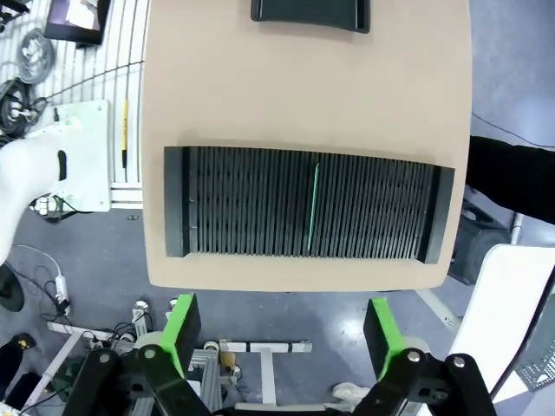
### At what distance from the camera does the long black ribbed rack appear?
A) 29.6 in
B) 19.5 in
B)

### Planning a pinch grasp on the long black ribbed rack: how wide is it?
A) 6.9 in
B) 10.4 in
A)

